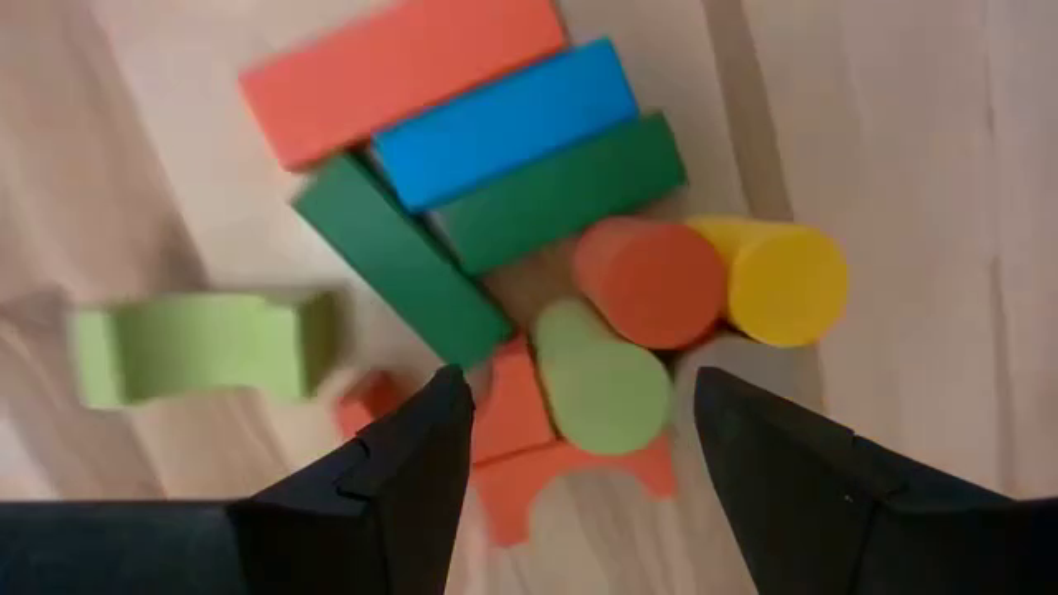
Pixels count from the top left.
Operator: Printed on a clear overhead transparency and flipped over, which side of the yellow cylinder at x=787, y=270 would the green bar at x=600, y=179 show up on, left or right?
Robot: right
Operator: From the camera's own point of view, is the yellow cylinder at x=787, y=270 toward its left or right?
Robot: right
Operator: Viewed upside down, would the green bar at x=600, y=179 look lower in the photo than the yellow cylinder at x=787, y=270?
Robot: yes
